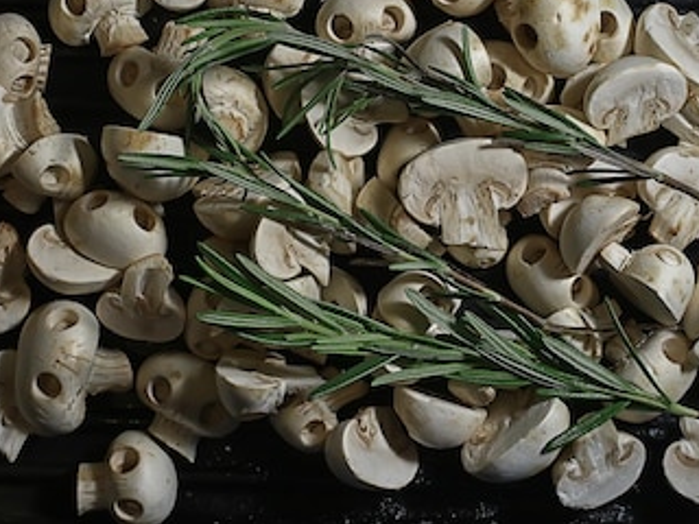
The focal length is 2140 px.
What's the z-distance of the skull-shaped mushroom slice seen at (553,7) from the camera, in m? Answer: 0.627 metres
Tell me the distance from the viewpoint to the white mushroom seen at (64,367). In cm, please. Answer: 63.4 centimetres
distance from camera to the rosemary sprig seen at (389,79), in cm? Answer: 60.9 centimetres
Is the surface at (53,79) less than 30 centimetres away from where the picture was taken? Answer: no
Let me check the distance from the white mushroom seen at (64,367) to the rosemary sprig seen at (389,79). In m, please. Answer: 0.130 metres
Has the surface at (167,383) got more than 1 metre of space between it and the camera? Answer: no
